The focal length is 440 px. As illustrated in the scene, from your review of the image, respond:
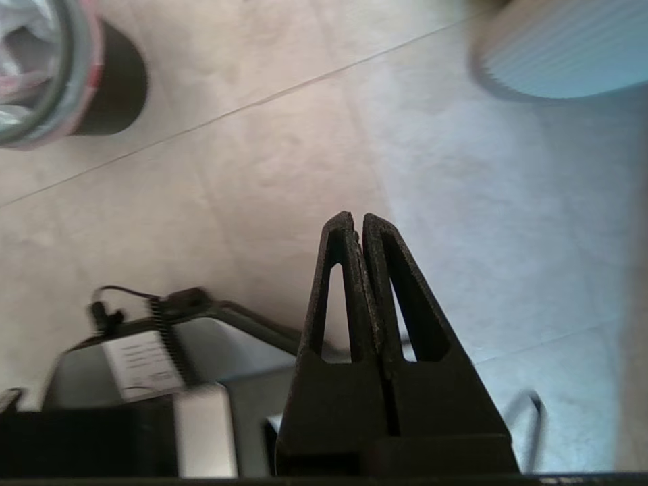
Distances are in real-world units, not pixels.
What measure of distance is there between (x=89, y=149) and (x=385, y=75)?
1.837 feet

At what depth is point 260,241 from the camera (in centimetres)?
82.6

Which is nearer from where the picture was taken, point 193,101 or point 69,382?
point 69,382

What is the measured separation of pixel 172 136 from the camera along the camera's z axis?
2.615 ft

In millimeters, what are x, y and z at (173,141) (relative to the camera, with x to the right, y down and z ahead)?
(-275, -187, 798)

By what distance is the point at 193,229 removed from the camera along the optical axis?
2.704 ft

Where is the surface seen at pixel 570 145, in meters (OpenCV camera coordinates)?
(0.427, -0.169, 0.744)

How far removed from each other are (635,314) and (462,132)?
0.46 metres

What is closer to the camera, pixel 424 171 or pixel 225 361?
pixel 225 361

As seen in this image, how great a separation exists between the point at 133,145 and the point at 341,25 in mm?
431

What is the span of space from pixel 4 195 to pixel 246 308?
520 mm

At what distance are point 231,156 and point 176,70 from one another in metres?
0.18

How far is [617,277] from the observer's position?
767 millimetres

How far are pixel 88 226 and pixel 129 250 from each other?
93 mm

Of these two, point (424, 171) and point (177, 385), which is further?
point (424, 171)

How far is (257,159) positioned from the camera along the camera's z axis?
79.7 cm

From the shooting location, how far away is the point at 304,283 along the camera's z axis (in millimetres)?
833

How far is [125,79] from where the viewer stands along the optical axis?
0.69 metres

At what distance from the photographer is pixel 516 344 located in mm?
820

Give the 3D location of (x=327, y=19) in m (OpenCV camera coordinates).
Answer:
(0.006, -0.383, 0.742)

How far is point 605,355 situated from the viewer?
0.80 metres
